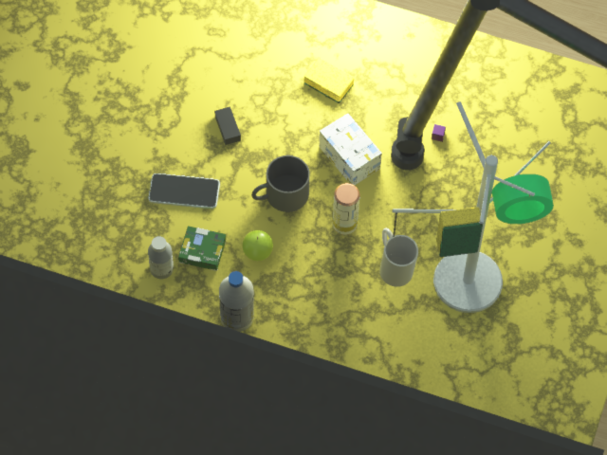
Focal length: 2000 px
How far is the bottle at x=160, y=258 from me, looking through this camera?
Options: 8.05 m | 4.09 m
4.09 m
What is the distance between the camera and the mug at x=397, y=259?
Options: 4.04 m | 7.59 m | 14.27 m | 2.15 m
4.04 m
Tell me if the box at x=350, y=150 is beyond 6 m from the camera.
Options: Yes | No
No
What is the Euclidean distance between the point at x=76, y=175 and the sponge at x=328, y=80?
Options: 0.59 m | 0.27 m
0.59 m
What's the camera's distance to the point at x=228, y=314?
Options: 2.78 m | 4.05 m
4.05 m
